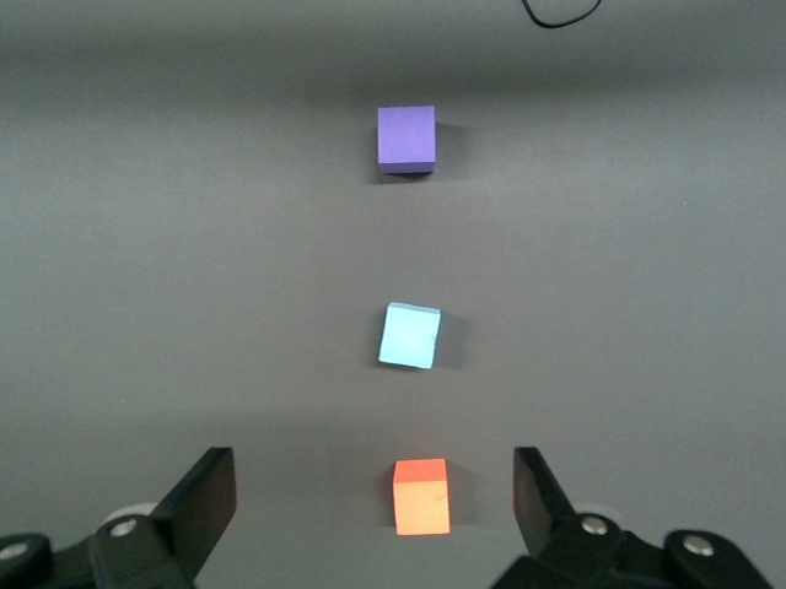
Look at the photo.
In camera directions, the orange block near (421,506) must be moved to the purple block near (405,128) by 1.9 cm left, 42.0 cm up and 2.6 cm back.
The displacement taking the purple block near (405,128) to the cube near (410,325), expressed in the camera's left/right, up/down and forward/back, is 0.6 cm right, 21.5 cm down and 3.8 cm forward.
